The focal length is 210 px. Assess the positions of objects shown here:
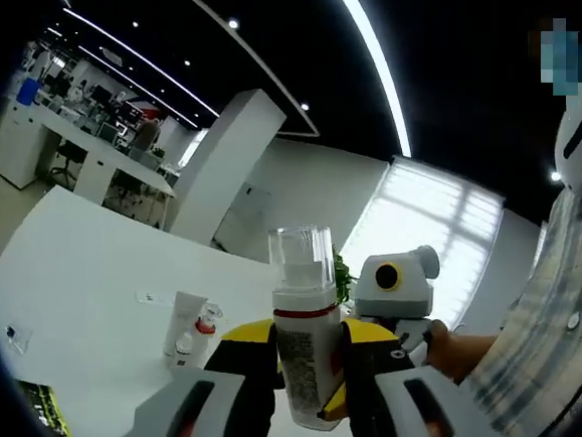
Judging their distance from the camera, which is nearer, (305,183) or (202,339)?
(202,339)

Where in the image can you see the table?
[85,280]

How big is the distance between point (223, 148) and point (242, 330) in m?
2.747

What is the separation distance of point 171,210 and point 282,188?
1.754 metres

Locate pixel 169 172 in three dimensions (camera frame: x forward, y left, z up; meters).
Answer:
(4.011, 2.661, 0.995)

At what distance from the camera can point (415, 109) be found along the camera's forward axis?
1866mm

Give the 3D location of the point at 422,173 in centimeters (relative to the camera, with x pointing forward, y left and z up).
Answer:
(233.7, -169.9, 59.5)

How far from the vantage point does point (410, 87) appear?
164.3 centimetres

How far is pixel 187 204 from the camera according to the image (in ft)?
8.166

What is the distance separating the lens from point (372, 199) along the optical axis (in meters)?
2.593

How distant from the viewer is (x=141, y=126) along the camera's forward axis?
282.1 cm

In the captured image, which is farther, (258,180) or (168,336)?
(258,180)

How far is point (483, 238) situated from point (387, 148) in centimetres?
181.5

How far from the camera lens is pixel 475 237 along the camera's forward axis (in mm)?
1738

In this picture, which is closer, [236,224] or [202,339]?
[202,339]

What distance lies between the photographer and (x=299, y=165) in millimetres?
3418

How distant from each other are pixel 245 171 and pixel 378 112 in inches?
77.01

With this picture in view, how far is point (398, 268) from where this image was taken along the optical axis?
17.0cm

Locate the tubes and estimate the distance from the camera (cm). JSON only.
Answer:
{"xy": [188, 332], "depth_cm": 30.9}
